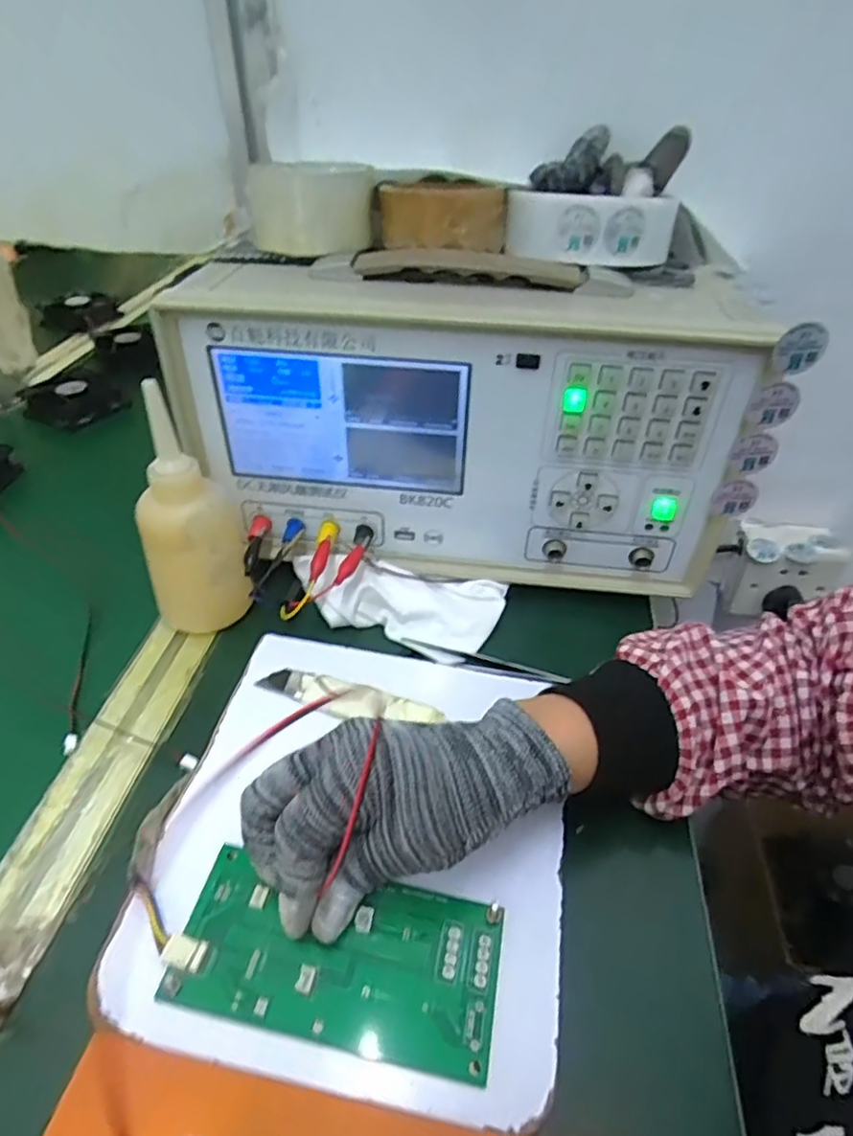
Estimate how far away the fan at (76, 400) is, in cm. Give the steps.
Edges: (24, 416), (111, 381)
Real size ≈ 9.9 cm
Size in the image = sqrt((111 - 24)^2 + (416 - 381)^2) = 94 px
Focal length ≈ 630 px
Depth = focal length * real size / size in the image = 630 * 9.9 / 94 = 66.4 cm
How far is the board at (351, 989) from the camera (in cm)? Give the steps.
Edges: (184, 928), (496, 1002)
Real size ≈ 13.6 cm
Size in the image = sqrt((496 - 184)^2 + (1002 - 928)^2) = 321 px
Depth = focal length * real size / size in the image = 630 * 13.6 / 321 = 26.7 cm
